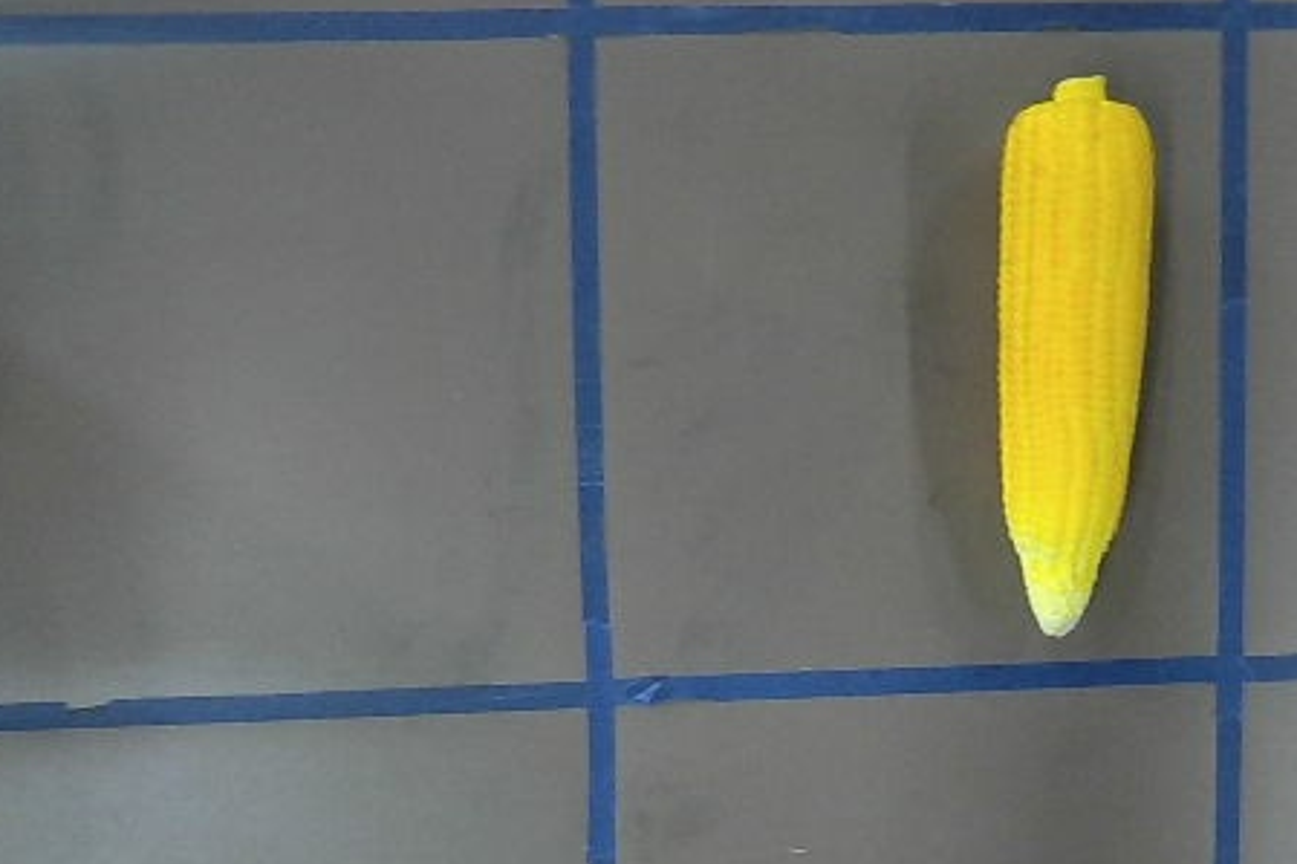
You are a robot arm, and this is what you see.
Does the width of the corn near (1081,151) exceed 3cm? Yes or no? yes
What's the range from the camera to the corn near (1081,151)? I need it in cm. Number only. 43.7
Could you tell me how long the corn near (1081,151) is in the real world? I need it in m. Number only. 0.187
